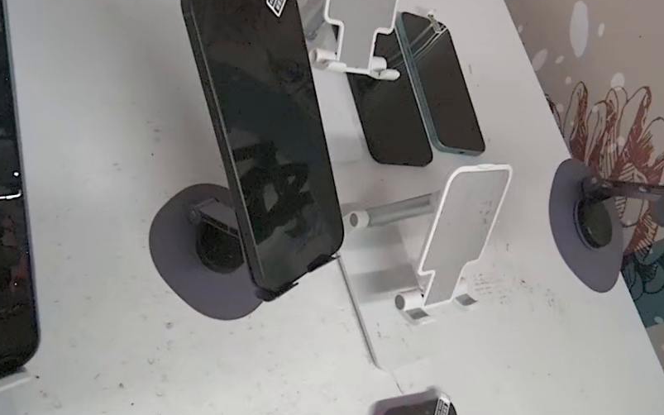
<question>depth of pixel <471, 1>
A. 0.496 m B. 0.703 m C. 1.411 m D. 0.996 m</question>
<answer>B</answer>
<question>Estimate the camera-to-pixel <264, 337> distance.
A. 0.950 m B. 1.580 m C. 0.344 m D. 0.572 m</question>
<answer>C</answer>
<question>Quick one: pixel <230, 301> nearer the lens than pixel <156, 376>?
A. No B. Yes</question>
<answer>A</answer>
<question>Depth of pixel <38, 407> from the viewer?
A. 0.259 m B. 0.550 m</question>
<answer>A</answer>
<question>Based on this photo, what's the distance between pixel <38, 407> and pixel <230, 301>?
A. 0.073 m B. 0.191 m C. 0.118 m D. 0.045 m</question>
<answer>C</answer>
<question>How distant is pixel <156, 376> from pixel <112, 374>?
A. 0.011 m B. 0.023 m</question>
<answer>B</answer>
